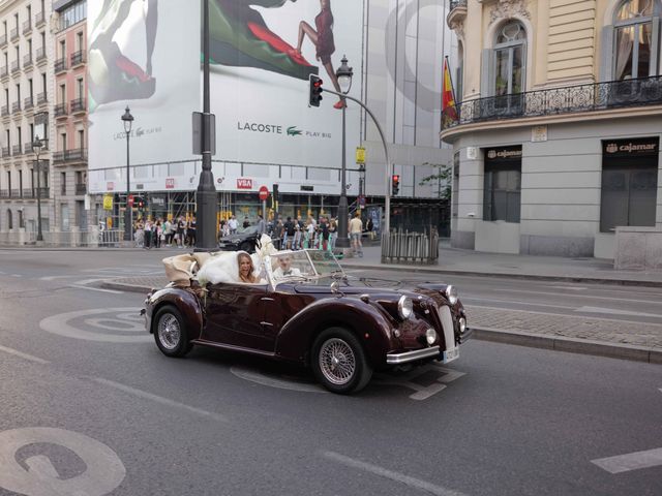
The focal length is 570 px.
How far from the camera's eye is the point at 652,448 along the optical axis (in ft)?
13.6

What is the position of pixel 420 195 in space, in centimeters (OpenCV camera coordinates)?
(772, -451, 4941)

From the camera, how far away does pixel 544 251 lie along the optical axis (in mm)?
22453

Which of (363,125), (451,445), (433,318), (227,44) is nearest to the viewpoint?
(451,445)

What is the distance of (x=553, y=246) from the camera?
72.9 feet

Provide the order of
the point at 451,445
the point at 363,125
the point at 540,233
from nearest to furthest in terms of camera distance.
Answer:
1. the point at 451,445
2. the point at 540,233
3. the point at 363,125

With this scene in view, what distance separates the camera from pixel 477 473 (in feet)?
12.3

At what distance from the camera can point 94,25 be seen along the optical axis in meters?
47.6

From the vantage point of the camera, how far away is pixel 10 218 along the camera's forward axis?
59719mm

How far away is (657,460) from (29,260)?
22.6 metres

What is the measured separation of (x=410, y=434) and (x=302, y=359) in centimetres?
153

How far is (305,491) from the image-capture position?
3490mm

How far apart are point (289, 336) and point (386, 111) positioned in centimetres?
4339

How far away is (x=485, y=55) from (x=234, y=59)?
2015cm

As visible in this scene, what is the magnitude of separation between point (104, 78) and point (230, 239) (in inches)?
1086

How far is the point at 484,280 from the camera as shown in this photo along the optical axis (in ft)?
50.8

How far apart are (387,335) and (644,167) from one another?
1989 centimetres

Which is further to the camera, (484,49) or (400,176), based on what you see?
(400,176)

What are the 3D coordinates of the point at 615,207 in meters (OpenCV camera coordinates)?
(10.81, -1.55, 21.72)

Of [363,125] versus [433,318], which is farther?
[363,125]

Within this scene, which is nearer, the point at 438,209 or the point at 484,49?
the point at 484,49

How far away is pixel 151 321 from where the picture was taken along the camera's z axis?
7.11 meters

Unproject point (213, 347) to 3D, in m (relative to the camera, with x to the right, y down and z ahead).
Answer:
(-1.32, 1.12, 6.44)
